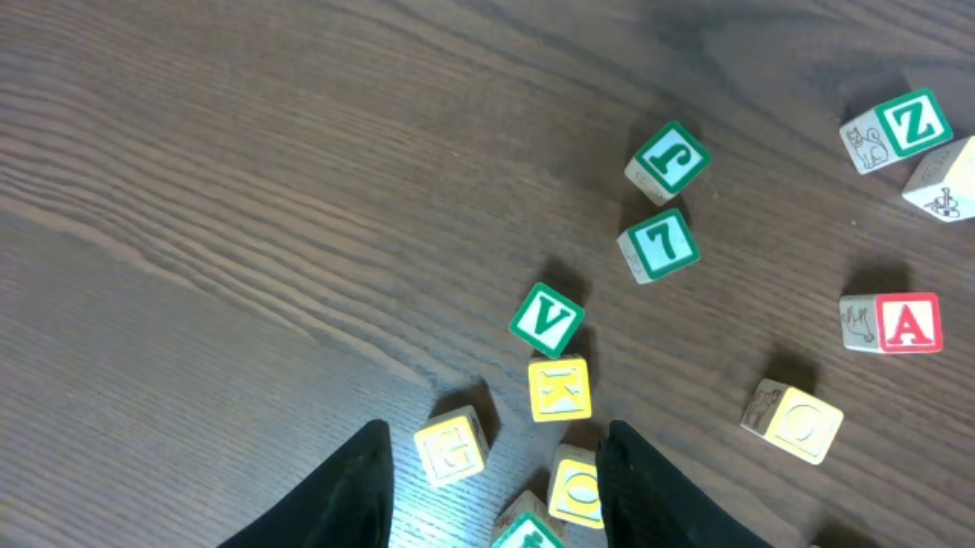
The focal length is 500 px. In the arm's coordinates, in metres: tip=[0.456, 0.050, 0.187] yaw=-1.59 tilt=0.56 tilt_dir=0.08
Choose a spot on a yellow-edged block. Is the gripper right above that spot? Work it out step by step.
Yellow-edged block: at (556, 375)
Where the gripper would land: (510, 367)
Gap right in the image ~ 0.025 m
Gap up in the image ~ -0.001 m
Image right, in the arm's axes = (cos(yaw), sin(yaw)) = (cos(-1.59), sin(-1.59)) = (-0.019, -1.000)
Image up, in the arm's axes = (-sin(yaw), cos(yaw)) = (1.000, -0.019)
Move = gap right * image right + gap up * image up = 0.025 * (-0.019, -1.000) + (-0.001) * (1.000, -0.019) = (-0.001, -0.025) m
Goal = tip + move = (0.456, 0.050) + (-0.001, -0.025) = (0.455, 0.025) m
Length of the move = sqrt((-0.001)**2 + (-0.025)**2) = 0.025 m
Lined up (within 0.02 m)? 0.025 >= 0.02, so no
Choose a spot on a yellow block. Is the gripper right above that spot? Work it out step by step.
Yellow block: at (789, 417)
Where the gripper would land: (510, 367)
Gap right in the image ~ 0.140 m
Gap up in the image ~ -0.021 m
Image right, in the arm's axes = (cos(yaw), sin(yaw)) = (cos(-1.59), sin(-1.59)) = (-0.019, -1.000)
Image up, in the arm's axes = (-sin(yaw), cos(yaw)) = (1.000, -0.019)
Move = gap right * image right + gap up * image up = 0.140 * (-0.019, -1.000) + (-0.021) * (1.000, -0.019) = (-0.024, -0.140) m
Goal = tip + move = (0.456, 0.050) + (-0.024, -0.140) = (0.432, -0.090) m
Length of the move = sqrt((-0.024)**2 + (-0.140)**2) = 0.142 m
Lined up (within 0.02 m)? 0.142 >= 0.02, so no
